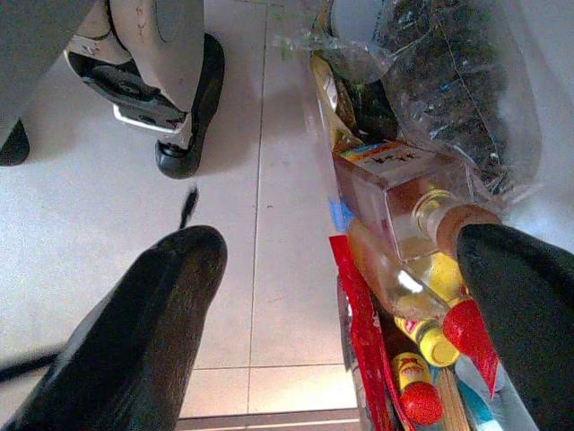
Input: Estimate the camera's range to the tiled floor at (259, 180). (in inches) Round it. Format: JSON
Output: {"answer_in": 25}
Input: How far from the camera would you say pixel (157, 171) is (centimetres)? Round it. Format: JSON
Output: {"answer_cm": 60}
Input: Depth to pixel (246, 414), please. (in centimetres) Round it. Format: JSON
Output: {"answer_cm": 79}
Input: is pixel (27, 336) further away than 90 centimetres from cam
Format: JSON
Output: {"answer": false}
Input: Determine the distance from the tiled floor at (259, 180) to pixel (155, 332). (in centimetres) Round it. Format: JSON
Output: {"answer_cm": 57}
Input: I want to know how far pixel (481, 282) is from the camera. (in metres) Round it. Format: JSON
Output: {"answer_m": 0.09}
